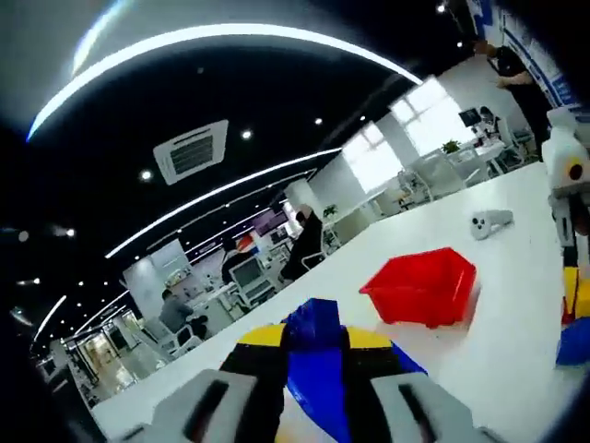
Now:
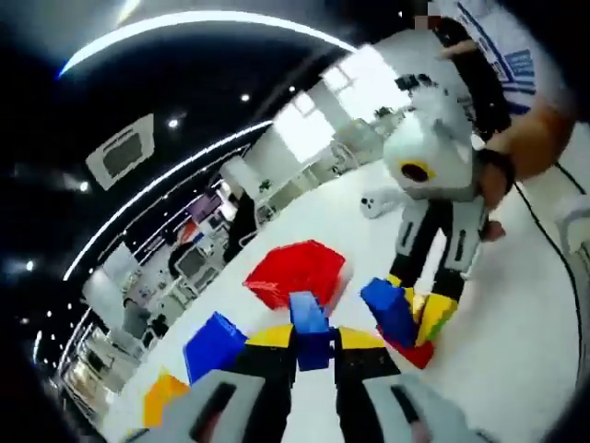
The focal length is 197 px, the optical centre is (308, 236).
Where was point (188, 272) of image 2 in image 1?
[241, 281]
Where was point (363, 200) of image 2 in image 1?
[474, 220]
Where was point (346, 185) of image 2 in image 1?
[435, 213]
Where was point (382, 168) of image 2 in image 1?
[468, 198]
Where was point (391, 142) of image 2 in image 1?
[544, 153]
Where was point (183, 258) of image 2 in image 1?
[240, 266]
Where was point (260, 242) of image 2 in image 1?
[342, 260]
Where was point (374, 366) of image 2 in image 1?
on the gripper
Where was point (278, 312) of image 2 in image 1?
[396, 326]
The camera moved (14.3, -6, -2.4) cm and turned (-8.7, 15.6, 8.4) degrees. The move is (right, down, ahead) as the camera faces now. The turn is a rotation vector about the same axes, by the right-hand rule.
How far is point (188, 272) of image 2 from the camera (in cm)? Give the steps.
Same point in image 1: (241, 281)
Lens distortion: too large to triangulate
Depth by eye ≈ 211.2 cm
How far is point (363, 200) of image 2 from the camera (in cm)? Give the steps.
Same point in image 1: (474, 220)
Lens distortion: too large to triangulate
Depth by eye ≈ 45.2 cm
